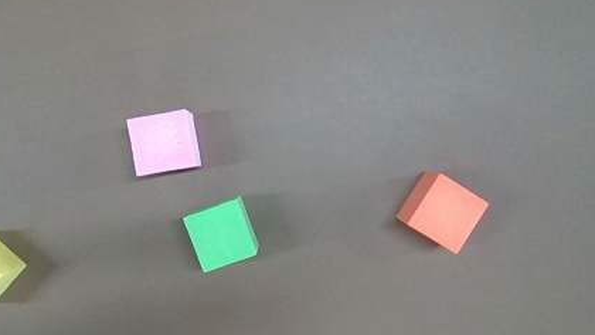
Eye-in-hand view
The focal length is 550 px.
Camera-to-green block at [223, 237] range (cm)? 56.9
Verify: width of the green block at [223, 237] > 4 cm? Yep.
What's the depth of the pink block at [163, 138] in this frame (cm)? 56.4
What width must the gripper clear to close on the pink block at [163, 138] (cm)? 6.6
